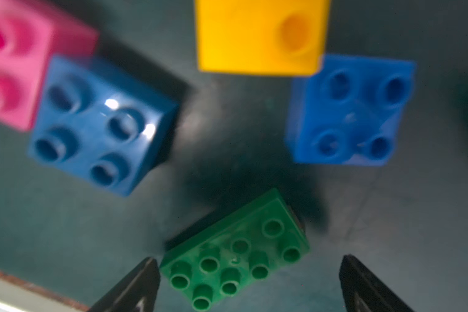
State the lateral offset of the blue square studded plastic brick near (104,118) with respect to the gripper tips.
43 mm to the left
